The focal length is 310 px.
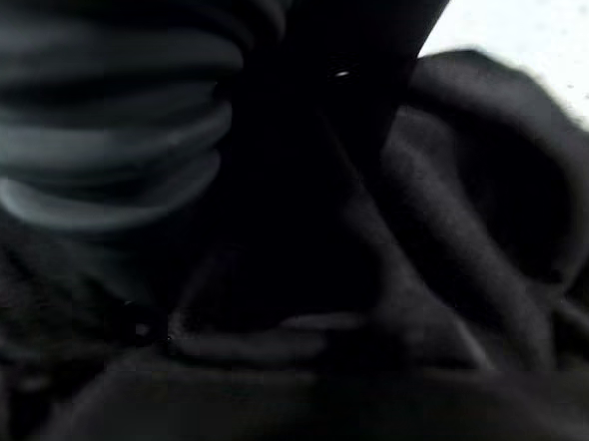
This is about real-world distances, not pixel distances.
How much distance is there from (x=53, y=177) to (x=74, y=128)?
14mm

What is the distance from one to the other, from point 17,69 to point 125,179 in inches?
1.13

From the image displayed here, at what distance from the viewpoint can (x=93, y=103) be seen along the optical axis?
0.210ft

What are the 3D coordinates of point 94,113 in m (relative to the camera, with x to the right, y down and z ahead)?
(-0.041, -0.022, 0.065)

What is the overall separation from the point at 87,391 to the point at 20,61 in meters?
0.072

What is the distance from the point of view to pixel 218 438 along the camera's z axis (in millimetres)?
61

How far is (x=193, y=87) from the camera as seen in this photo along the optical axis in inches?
2.88

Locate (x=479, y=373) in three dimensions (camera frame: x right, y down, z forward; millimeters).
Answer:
(47, 39, 80)

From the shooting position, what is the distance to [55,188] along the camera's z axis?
7.4 centimetres

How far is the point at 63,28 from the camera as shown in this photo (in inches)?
2.24

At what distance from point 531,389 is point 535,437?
0.014m

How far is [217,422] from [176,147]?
0.202 feet

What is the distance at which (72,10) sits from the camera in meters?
0.054

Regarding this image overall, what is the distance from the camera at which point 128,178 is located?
71 millimetres

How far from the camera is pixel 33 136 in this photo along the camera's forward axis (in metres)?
0.068

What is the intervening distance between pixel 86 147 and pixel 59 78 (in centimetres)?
1.4

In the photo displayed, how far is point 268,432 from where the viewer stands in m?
0.063

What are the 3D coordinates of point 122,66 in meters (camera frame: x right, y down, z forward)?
(-0.033, -0.029, 0.061)
